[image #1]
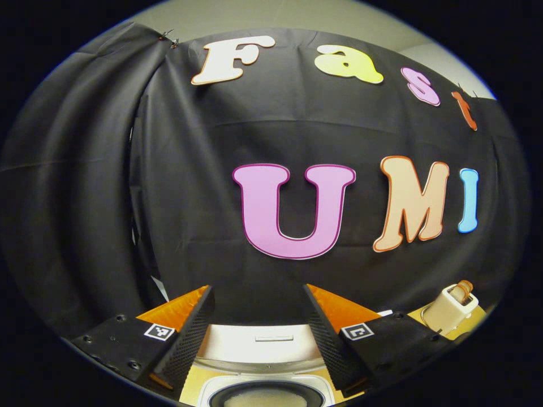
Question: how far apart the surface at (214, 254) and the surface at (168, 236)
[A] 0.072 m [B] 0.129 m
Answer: [B]

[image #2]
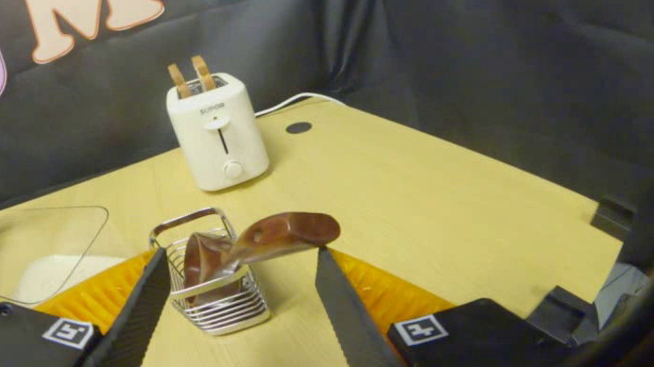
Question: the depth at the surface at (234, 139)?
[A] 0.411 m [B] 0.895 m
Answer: [A]

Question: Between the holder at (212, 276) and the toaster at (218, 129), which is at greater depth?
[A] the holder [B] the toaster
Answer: [B]

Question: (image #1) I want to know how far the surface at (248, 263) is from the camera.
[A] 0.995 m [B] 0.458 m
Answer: [B]

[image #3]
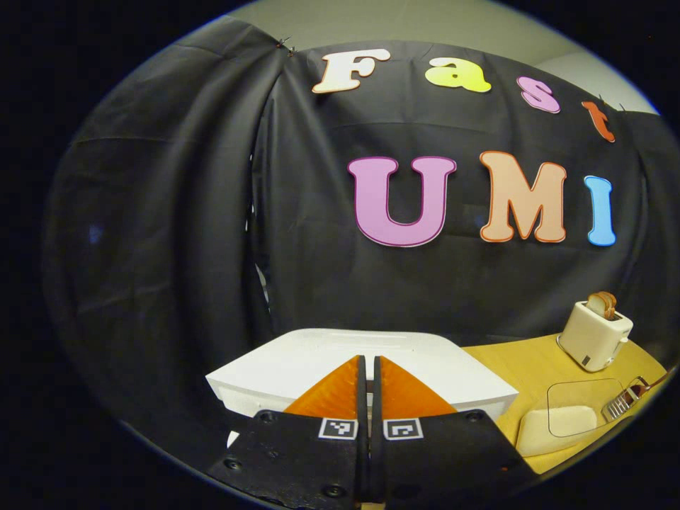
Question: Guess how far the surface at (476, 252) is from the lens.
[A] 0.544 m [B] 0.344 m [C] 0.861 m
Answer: [A]

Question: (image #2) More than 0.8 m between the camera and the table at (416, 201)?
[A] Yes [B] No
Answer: [B]

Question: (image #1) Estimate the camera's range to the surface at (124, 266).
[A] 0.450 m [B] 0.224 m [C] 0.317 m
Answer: [C]

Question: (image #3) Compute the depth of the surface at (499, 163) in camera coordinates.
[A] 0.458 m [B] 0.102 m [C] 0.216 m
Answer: [A]

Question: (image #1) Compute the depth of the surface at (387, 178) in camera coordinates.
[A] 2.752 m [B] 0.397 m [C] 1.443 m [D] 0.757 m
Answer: [B]

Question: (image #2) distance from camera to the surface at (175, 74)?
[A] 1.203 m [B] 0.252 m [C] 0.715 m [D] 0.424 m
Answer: [D]

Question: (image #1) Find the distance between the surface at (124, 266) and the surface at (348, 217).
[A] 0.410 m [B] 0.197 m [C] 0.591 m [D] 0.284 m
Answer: [C]

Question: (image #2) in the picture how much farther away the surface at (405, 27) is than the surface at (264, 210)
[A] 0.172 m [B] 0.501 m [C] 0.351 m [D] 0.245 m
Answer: [C]

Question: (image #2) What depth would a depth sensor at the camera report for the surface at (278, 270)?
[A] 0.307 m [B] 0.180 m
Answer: [A]

